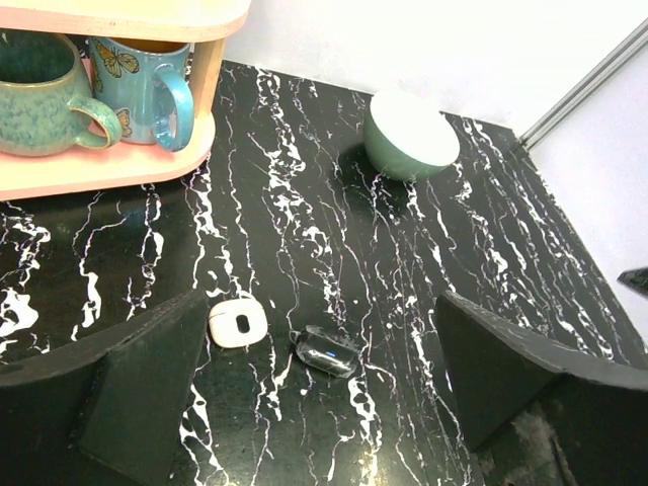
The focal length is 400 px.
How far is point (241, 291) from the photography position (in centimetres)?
41.3

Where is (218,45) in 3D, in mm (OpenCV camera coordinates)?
(-111, -210, 407)

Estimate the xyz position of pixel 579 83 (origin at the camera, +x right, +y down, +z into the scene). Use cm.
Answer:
(53.3, -34.3, 81.9)

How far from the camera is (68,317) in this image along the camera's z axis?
334 mm

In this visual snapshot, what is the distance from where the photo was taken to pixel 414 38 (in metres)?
0.654

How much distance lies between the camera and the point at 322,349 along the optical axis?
0.387 meters

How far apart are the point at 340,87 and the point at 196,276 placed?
463 millimetres

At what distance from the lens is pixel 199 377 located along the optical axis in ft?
1.155

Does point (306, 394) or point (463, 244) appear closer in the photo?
point (306, 394)

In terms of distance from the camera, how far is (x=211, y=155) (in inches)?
19.47

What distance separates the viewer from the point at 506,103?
2.746 ft

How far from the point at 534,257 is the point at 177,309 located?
67.2 cm

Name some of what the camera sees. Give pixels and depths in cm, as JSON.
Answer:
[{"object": "case", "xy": [238, 323], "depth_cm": 36.8}]

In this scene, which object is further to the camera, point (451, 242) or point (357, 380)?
point (451, 242)

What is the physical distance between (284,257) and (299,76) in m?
0.368

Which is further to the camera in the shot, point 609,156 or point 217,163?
point 609,156

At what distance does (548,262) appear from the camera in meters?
0.672

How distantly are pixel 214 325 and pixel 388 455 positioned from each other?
21.1cm
